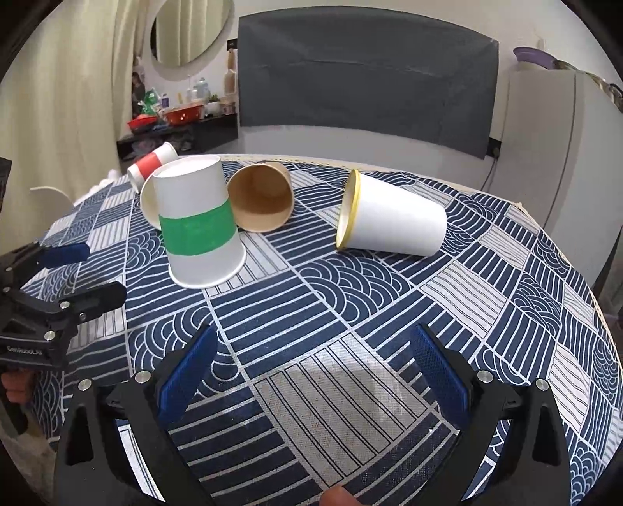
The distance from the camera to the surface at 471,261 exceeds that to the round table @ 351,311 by 5.2 cm.
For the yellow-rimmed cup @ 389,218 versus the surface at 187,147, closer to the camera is the yellow-rimmed cup @ 389,218.
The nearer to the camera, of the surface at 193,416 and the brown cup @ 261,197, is the surface at 193,416.
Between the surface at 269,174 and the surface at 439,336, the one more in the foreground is the surface at 439,336.
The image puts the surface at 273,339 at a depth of 14.5 cm.
